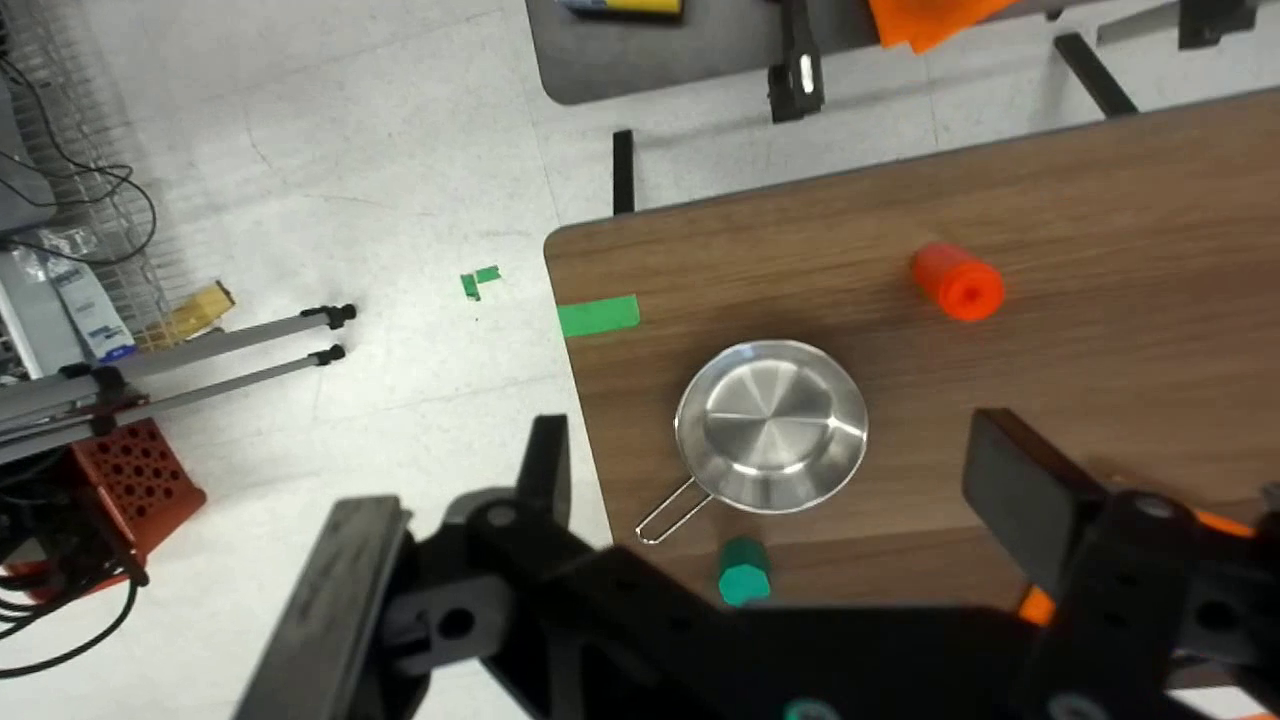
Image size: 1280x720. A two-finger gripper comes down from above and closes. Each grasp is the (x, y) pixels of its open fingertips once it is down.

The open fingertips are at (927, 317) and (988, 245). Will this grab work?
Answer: Yes

